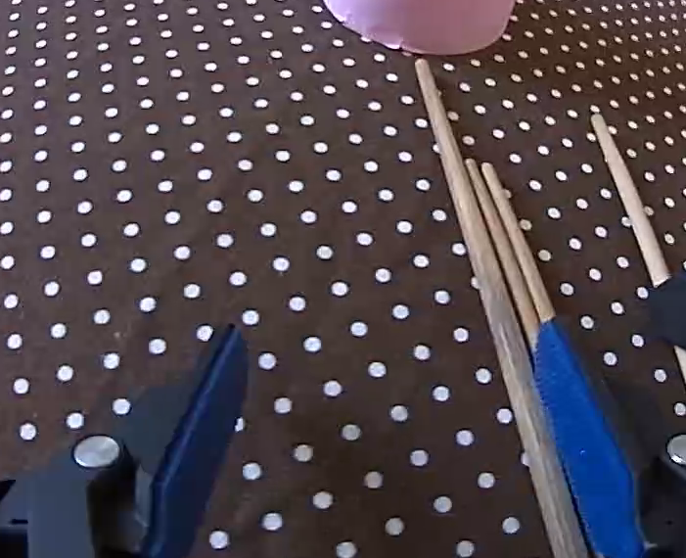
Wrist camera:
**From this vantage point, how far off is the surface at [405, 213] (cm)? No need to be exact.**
17cm.

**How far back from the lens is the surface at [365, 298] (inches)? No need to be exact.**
6in.

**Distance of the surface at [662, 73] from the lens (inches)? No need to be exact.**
9in.

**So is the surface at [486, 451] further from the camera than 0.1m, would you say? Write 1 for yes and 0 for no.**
1

